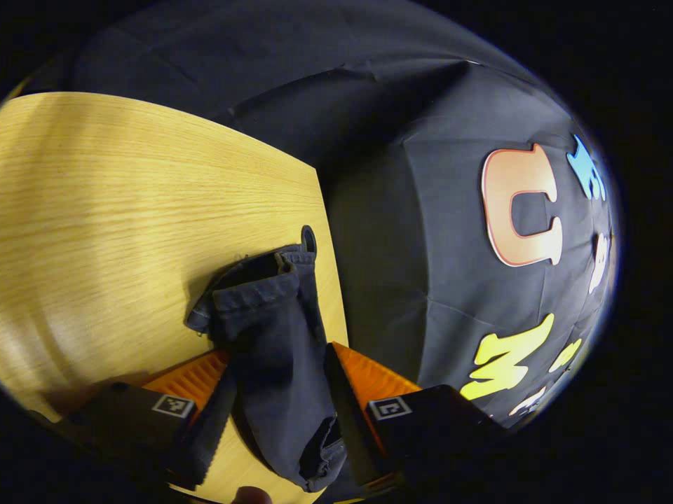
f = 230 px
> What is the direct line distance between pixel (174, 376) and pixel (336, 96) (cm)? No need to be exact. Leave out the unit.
53
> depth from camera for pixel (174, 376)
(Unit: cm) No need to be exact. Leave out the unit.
7
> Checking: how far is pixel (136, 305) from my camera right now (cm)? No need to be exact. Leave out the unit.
7
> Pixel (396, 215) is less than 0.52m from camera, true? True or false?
true
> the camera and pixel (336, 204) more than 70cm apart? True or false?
false
